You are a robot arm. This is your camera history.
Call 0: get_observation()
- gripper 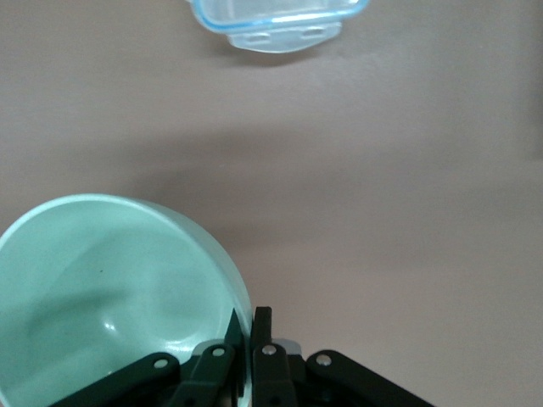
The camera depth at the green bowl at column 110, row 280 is 7.6 in.
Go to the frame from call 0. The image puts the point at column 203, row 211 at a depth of 13.6 in.
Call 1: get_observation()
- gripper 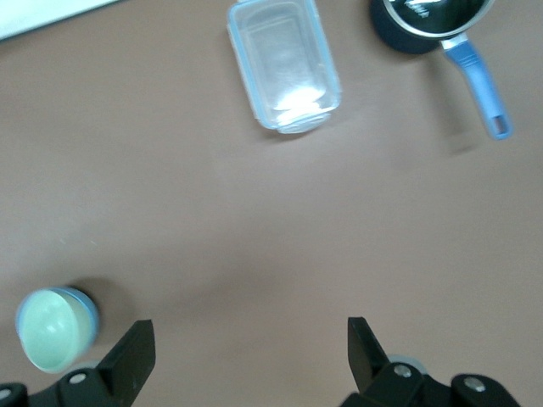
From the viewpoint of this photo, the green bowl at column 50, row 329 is 23.0 in away.
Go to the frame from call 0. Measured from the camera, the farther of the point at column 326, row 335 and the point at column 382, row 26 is the point at column 326, row 335.
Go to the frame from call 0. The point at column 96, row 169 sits 13.2 in from the camera.
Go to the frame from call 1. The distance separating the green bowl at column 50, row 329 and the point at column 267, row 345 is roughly 15.5 in.
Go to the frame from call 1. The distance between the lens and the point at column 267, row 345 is 24.3 in.
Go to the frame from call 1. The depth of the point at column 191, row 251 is 23.9 in.
